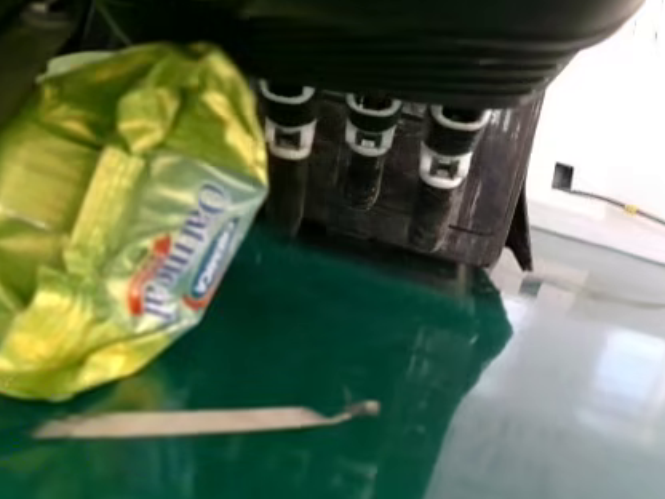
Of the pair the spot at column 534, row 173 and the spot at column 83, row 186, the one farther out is the spot at column 534, row 173.
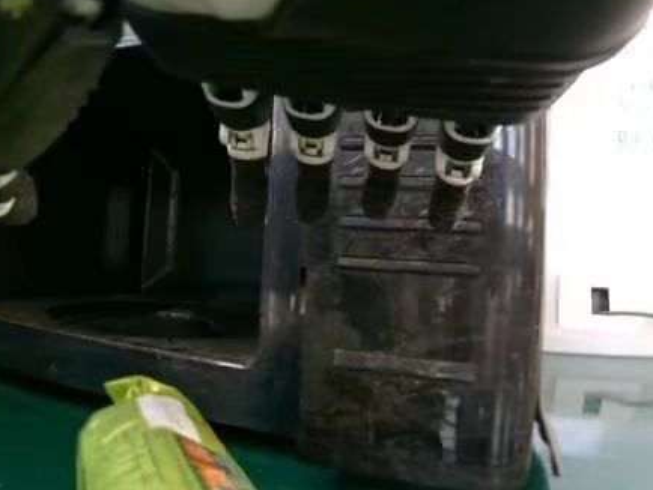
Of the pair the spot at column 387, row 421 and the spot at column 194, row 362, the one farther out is the spot at column 194, row 362.
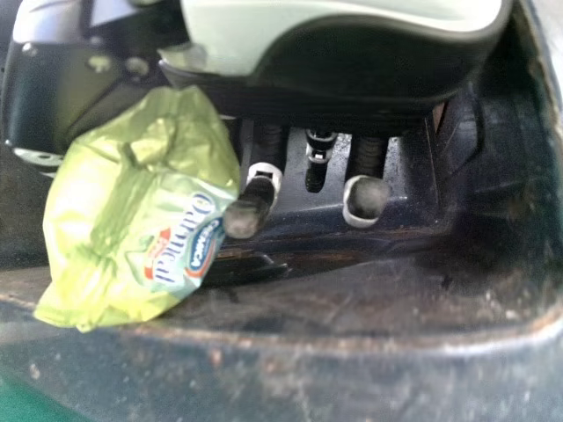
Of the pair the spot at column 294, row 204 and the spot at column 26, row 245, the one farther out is the spot at column 294, row 204.
